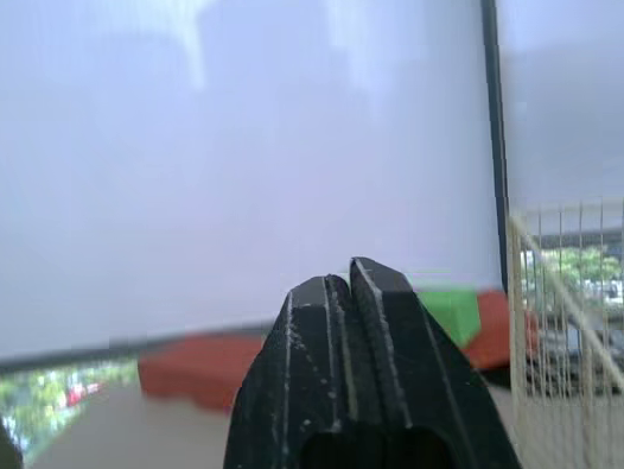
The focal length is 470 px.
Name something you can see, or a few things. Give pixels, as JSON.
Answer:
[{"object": "red brick-shaped block", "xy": [205, 367]}]

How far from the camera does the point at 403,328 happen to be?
0.220ft

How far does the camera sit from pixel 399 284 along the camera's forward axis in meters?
0.078

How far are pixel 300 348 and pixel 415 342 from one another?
0.016 m

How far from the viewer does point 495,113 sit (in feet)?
2.406

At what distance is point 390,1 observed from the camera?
722 millimetres

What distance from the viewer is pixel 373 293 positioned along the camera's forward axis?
7.4 centimetres

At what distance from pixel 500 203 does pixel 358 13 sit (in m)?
0.366

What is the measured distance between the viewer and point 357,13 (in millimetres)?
719

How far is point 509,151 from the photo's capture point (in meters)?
0.743

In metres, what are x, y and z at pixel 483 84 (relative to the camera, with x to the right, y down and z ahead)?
(0.269, -0.235, 0.742)

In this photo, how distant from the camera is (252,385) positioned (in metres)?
0.066

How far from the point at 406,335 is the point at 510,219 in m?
0.224

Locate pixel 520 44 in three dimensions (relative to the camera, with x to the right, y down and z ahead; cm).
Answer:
(31.8, -29.0, 72.3)
